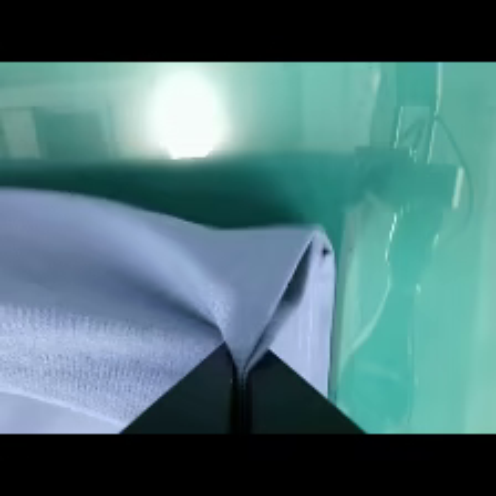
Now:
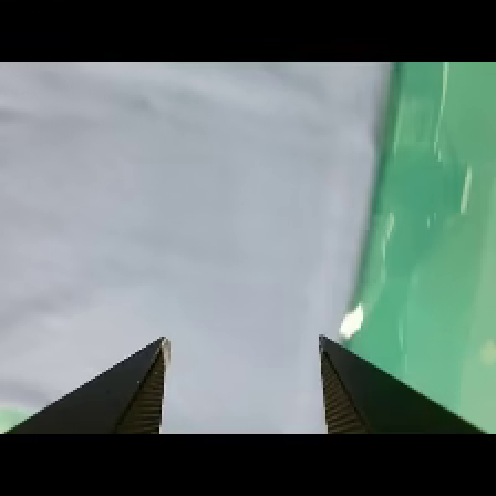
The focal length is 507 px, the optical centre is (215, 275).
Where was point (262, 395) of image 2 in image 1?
out of view
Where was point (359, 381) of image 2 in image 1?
on the gripper
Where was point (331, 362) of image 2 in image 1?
on the gripper
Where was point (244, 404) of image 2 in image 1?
out of view
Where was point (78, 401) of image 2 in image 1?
on the gripper
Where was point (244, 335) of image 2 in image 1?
out of view
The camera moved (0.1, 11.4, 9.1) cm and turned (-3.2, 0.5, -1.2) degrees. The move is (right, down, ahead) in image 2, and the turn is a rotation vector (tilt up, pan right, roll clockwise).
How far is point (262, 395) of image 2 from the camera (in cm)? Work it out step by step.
Match in image 1: out of view, so can't triangulate
Estimated depth: about 31.8 cm
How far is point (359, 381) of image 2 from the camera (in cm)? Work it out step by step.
Match in image 1: it moves with the camera, so can't triangulate
Estimated depth: about 12.7 cm
